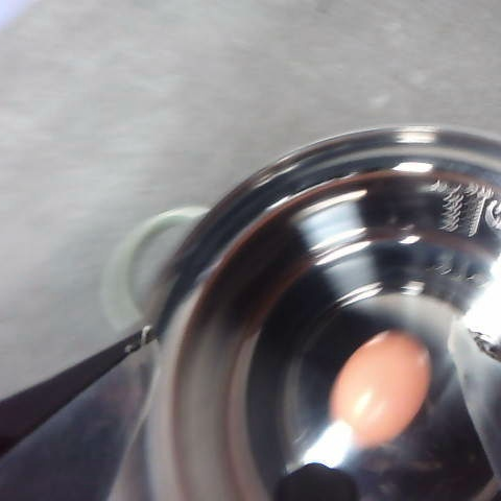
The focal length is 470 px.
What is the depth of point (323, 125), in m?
0.412
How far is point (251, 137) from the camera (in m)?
0.423
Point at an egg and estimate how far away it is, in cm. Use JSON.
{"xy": [381, 384], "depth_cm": 23.1}
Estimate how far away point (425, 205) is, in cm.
25.2
